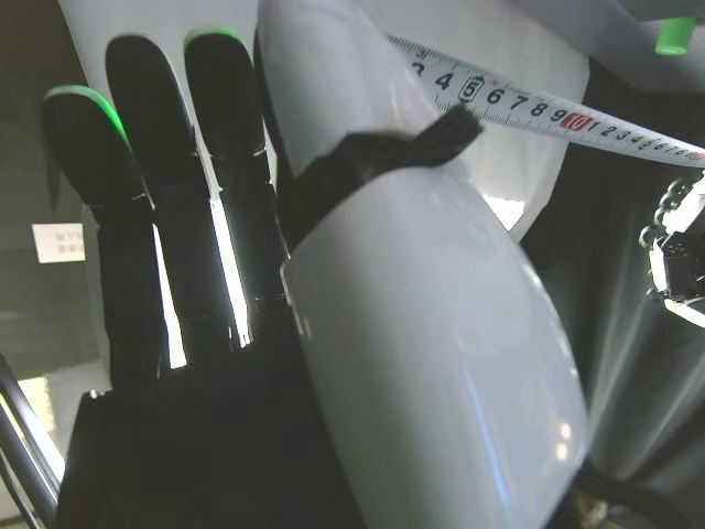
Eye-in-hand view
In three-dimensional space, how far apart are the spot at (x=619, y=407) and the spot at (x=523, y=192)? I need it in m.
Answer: roughly 0.641 m
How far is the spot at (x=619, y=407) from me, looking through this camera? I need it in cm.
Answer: The camera is 84.0 cm from the spot at (x=619, y=407).
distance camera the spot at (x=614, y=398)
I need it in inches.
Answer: 32.8 in or so.
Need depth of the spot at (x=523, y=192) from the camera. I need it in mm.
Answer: The depth is 596 mm.
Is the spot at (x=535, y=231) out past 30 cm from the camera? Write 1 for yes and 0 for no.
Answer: 1
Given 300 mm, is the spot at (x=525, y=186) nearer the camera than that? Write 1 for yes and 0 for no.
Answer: 0
